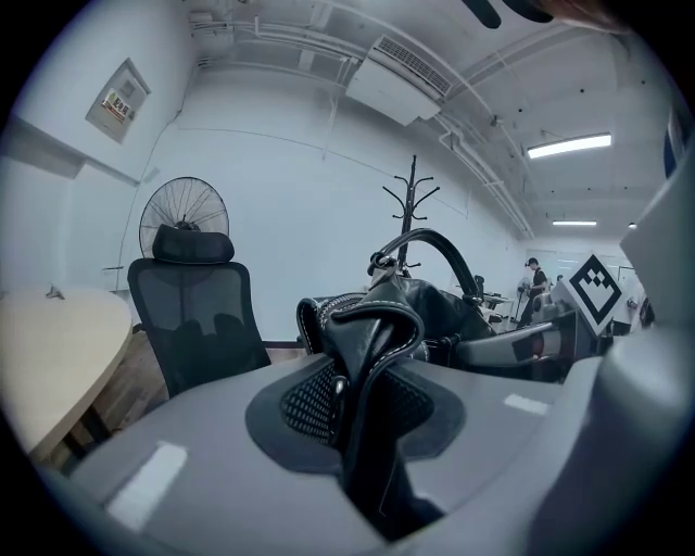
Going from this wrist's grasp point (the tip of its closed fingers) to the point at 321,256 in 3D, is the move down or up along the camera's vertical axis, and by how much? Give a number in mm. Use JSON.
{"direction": "up", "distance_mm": 242}

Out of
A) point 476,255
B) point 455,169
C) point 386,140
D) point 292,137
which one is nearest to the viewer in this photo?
point 292,137

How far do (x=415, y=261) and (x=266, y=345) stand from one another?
2001 millimetres

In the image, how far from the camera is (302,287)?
154.6cm

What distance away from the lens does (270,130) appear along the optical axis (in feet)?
3.870

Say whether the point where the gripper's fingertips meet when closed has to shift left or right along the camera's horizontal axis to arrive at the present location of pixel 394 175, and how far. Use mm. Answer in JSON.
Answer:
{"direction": "right", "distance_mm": 554}

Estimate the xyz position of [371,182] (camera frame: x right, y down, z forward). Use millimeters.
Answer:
(265, -1029, 1653)

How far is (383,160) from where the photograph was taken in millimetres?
1663

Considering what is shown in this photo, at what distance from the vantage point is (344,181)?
5.061ft

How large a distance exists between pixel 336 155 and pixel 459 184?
2183 mm

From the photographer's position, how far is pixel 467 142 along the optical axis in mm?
1511

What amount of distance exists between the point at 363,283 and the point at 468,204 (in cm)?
246.7

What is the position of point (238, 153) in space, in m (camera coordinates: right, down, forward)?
(-0.997, -1.118, 1.118)

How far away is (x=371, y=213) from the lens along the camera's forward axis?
170.9 cm

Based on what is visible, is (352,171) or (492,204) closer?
(352,171)

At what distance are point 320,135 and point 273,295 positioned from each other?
1691mm

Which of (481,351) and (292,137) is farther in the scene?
(292,137)

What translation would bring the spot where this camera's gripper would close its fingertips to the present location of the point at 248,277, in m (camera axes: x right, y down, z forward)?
(-0.496, -0.047, 0.620)

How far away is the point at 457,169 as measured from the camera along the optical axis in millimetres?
2182

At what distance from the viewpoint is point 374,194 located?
1685 mm

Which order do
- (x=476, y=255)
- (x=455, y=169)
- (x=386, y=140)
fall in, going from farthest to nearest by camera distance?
(x=476, y=255) → (x=455, y=169) → (x=386, y=140)

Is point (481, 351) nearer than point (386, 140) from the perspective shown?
Yes

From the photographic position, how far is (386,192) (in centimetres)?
173.7

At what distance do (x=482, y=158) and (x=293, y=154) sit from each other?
255.5 cm

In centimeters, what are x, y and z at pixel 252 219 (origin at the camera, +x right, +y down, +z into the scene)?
(-83.7, -49.5, 128.0)

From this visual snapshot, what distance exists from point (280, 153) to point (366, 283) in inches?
62.76

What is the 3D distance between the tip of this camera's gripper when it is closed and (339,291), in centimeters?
159.8
